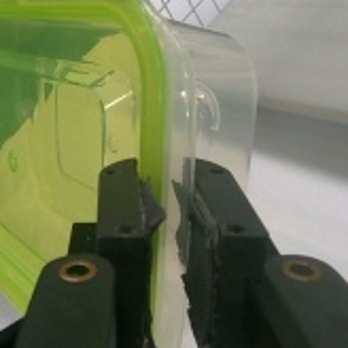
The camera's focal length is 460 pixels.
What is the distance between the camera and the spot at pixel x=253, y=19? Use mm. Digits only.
425
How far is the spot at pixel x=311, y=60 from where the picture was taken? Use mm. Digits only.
357
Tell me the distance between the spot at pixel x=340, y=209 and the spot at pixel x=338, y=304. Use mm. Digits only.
234
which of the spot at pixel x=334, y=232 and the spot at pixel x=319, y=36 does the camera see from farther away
spot at pixel x=319, y=36
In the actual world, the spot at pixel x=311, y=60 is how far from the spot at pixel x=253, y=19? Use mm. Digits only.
92
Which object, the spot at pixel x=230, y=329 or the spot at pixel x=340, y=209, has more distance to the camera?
spot at pixel x=340, y=209
